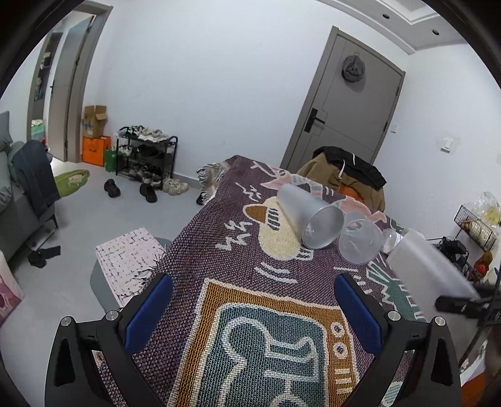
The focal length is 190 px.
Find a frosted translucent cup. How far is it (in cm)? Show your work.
Location: (317, 221)
Edges: (297, 233), (316, 197)
Apparent size = sqrt((316 - 297)**2 + (233 - 197)**2) = 41 px
Real size ~ 7.0 cm
Distance = focal length * real size / apparent size = 190 * 7.0 / 41 = 32.4 cm
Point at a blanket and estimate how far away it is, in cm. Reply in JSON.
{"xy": [254, 327], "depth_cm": 16.9}
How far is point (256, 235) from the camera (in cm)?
30.3
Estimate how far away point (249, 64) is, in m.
1.29
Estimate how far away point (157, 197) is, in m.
1.53
